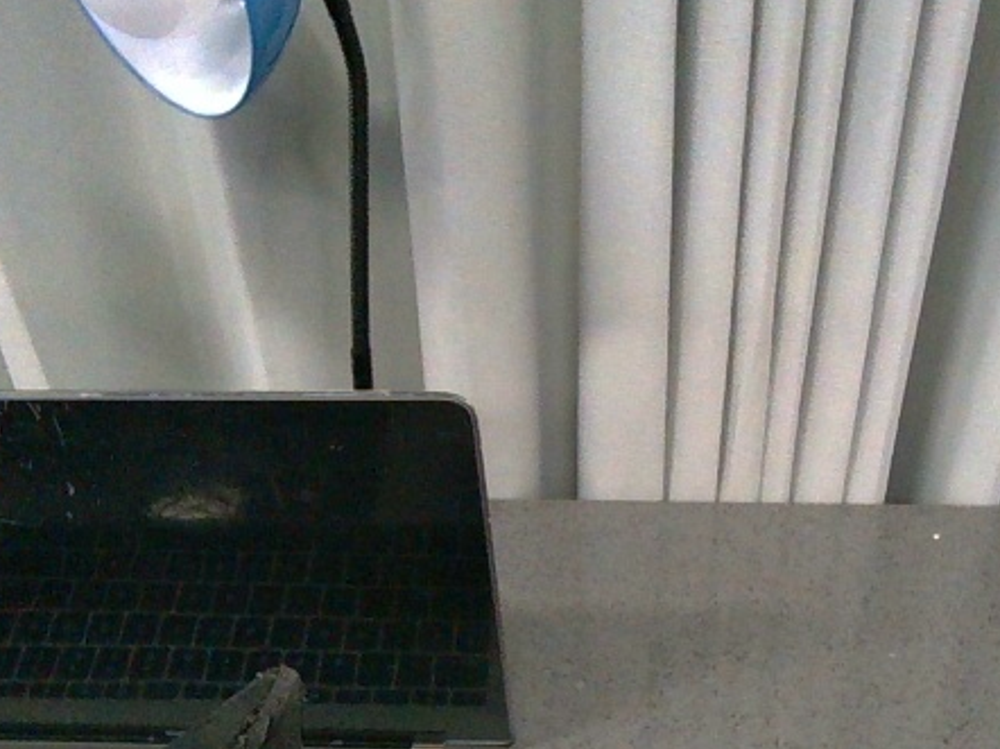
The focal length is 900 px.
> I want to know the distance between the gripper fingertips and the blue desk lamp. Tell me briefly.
About 14.7 in straight-line.
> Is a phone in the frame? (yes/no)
No
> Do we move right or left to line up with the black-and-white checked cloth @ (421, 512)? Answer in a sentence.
I can't tell, because I don't see any black-and-white checked cloth.
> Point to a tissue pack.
I can't see the tissue pack here.
